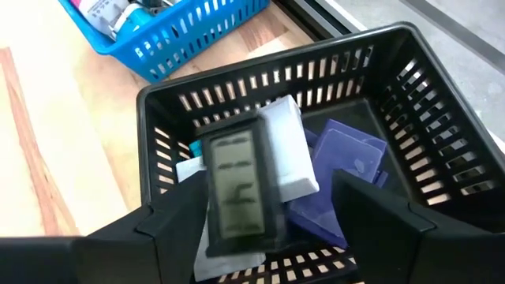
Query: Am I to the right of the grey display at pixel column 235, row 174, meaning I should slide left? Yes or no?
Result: Yes.
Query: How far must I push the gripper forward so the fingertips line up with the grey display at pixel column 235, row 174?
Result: About 0.012 meters.
